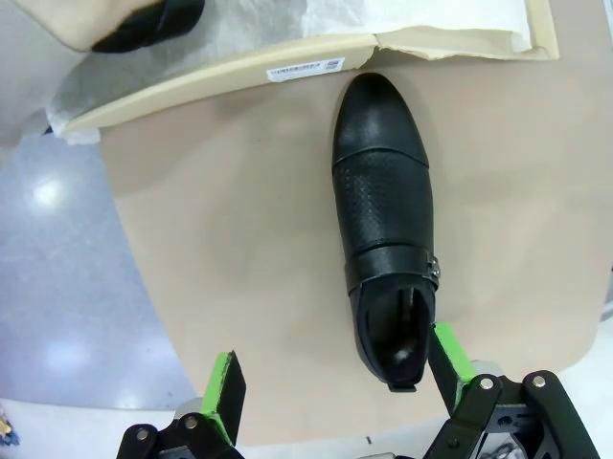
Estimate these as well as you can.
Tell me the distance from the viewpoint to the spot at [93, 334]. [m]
1.39 metres
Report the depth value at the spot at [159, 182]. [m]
0.31 metres
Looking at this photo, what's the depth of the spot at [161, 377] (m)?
1.48 metres
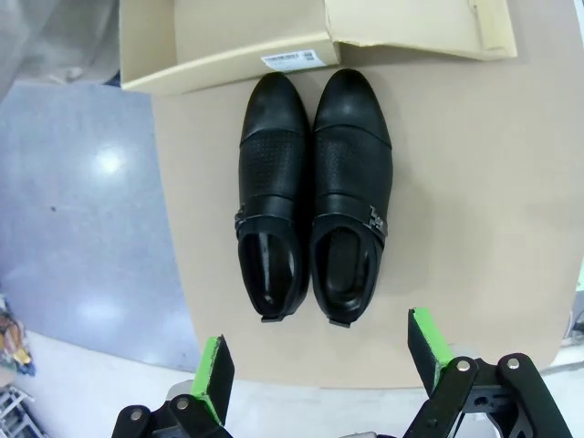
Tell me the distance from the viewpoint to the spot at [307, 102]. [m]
0.36 metres
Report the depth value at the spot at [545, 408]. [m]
0.06 metres
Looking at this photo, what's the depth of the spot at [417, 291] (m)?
0.41 metres
